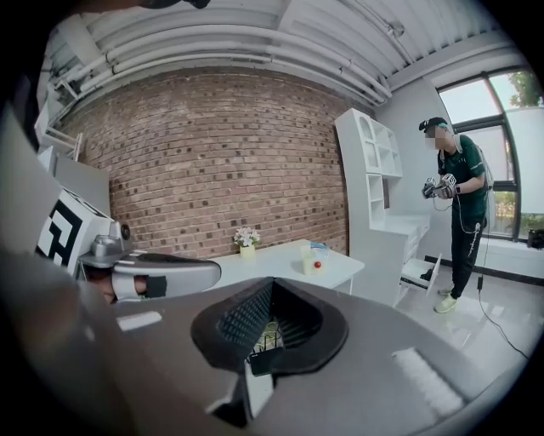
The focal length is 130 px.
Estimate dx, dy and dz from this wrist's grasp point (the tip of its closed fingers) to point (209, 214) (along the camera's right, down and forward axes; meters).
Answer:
(-0.459, -0.067, 0.758)

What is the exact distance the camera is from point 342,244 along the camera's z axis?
4.269 feet

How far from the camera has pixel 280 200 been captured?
103.2 centimetres

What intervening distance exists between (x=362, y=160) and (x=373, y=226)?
60.5cm

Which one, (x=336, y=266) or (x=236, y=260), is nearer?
(x=336, y=266)

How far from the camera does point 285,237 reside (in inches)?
41.91

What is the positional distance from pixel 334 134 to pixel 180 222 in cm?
166.5

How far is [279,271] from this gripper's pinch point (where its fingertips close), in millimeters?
560

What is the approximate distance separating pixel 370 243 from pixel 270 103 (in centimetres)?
156.3

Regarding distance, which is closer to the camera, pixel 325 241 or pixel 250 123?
pixel 250 123

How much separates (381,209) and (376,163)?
459 millimetres

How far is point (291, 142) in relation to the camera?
1030 mm

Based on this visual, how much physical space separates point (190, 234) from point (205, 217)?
166 millimetres

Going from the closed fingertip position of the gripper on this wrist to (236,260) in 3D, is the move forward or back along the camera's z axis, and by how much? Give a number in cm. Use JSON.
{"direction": "forward", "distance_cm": 69.9}

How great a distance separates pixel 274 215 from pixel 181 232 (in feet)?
2.36

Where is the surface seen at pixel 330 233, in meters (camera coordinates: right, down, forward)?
(0.562, 0.177, 1.225)

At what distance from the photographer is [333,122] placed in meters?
1.18

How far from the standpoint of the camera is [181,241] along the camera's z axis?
80.7cm

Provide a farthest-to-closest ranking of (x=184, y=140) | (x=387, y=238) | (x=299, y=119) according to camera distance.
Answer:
(x=299, y=119)
(x=387, y=238)
(x=184, y=140)

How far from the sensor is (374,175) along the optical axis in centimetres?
99.6

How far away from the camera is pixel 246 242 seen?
0.77 m

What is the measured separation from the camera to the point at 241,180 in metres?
0.92

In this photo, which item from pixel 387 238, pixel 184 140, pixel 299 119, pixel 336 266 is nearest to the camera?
pixel 336 266

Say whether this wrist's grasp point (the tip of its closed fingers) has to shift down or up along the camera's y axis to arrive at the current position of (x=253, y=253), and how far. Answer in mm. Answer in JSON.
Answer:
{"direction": "down", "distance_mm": 196}

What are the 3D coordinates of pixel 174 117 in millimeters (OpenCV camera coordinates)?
(-785, -773, 708)

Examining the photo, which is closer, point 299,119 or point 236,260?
point 236,260

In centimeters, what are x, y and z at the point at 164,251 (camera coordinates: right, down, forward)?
(-81.7, 26.4, 76.5)
